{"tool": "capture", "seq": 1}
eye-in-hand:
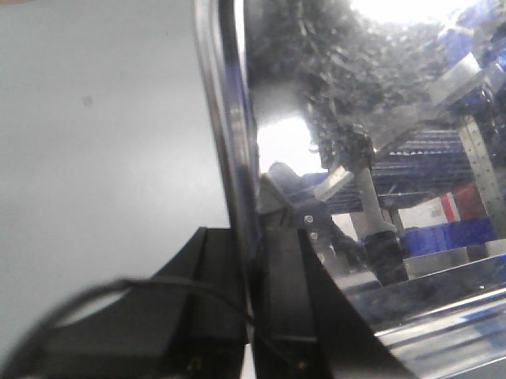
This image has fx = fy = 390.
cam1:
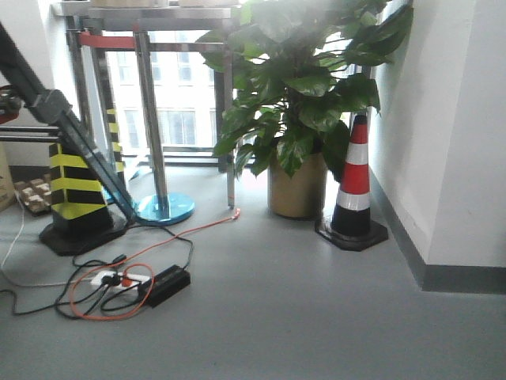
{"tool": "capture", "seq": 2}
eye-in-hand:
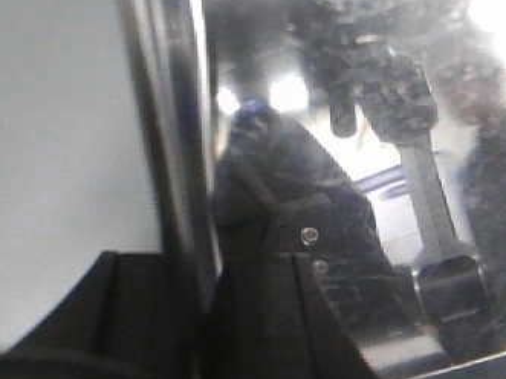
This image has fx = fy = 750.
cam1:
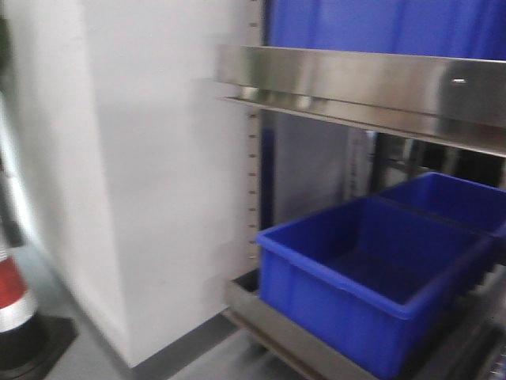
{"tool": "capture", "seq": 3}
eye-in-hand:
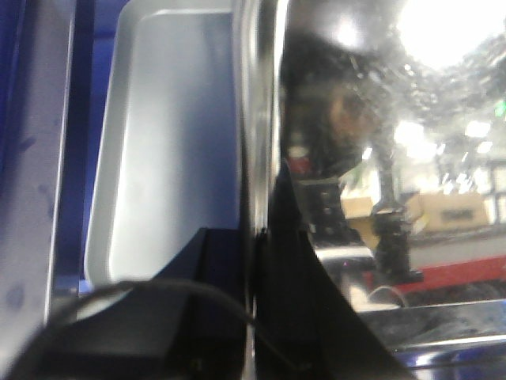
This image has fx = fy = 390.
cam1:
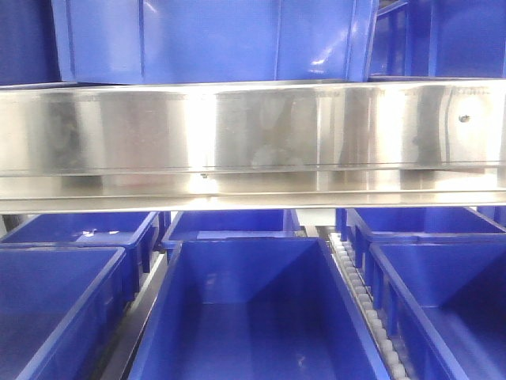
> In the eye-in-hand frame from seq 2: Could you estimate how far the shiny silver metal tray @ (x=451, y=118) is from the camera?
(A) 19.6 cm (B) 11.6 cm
A
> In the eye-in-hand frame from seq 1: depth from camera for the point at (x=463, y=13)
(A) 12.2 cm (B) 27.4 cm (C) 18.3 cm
C
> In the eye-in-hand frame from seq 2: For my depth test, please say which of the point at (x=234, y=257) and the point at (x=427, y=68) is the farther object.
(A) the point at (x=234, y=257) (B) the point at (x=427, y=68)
B
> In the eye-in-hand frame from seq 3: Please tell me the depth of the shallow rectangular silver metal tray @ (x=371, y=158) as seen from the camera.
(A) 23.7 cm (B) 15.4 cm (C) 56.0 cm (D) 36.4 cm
B
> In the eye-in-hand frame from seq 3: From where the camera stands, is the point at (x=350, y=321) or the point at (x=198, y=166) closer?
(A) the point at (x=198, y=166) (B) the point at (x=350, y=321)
B
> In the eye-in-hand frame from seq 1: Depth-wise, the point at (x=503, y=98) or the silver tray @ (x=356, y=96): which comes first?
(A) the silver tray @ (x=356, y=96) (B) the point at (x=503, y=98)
A
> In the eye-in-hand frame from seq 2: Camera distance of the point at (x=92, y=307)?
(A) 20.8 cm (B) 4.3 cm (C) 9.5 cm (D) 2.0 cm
C
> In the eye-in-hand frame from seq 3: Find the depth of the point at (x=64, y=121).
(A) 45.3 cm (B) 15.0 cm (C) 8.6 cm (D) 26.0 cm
D
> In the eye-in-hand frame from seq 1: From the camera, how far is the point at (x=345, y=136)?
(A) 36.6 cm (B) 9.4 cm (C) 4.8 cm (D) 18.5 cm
D
